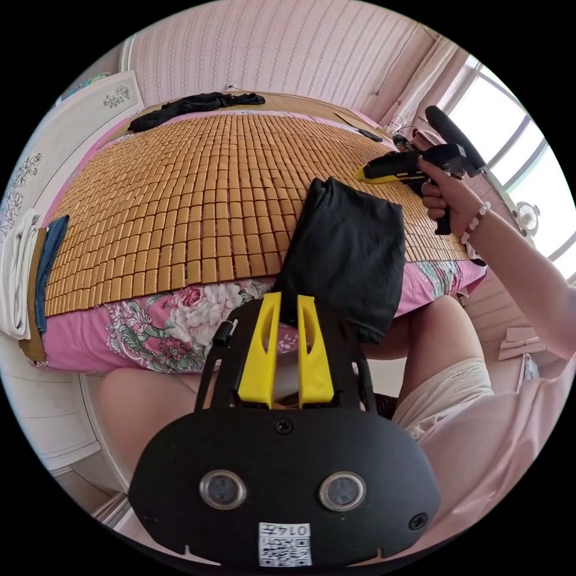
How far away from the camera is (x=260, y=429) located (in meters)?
0.045

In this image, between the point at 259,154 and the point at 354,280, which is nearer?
the point at 354,280

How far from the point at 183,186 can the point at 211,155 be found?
0.181 meters

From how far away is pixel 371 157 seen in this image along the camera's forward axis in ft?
2.186

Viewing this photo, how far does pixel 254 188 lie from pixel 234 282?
279 millimetres

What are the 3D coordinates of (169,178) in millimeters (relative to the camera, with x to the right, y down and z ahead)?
(-360, -338, 350)

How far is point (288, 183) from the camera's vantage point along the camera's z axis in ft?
1.407

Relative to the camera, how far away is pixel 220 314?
276 mm

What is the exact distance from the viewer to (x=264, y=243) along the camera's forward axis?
336 millimetres

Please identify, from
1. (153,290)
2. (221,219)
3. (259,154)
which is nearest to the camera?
(153,290)

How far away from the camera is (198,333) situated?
262 mm

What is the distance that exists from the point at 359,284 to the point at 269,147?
607mm

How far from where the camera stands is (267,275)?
315 millimetres

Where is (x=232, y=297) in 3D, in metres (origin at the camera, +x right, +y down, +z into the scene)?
(-0.104, 0.007, 0.288)

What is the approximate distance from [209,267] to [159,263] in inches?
4.36

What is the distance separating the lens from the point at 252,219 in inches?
13.80

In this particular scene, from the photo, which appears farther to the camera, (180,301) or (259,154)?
(259,154)

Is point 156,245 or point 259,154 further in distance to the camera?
point 259,154

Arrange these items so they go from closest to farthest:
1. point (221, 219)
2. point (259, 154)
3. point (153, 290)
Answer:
point (153, 290), point (221, 219), point (259, 154)

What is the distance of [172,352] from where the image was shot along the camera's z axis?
249mm

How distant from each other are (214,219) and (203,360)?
292mm

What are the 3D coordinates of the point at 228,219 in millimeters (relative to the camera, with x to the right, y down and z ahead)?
(-138, -162, 339)

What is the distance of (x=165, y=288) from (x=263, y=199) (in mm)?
301
